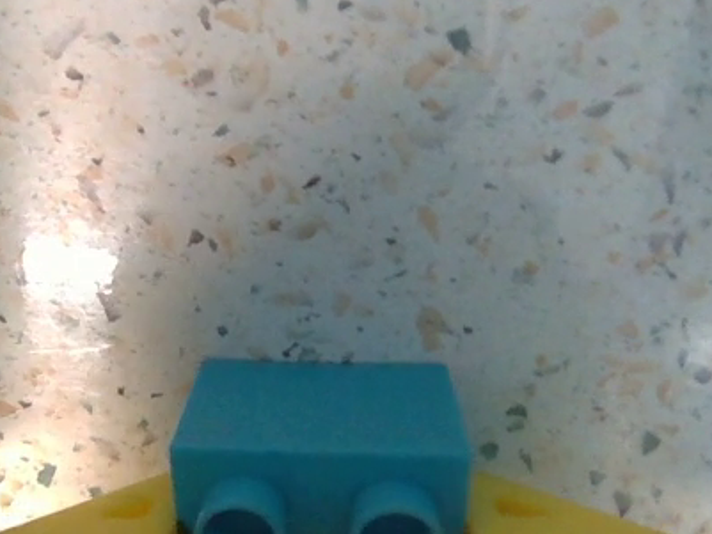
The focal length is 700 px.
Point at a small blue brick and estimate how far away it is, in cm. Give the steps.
Pixel: (320, 474)
Opposite edges: (178, 514), (466, 514)
Size in pixels = 466 - 178 = 288 px
Physical size ≈ 3.1 cm
Depth = focal length × physical size / size in pixels = 700 × 3.1 / 288 = 7.5 cm
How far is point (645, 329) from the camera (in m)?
0.086
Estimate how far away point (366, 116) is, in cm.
7.8
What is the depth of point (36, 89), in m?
0.079
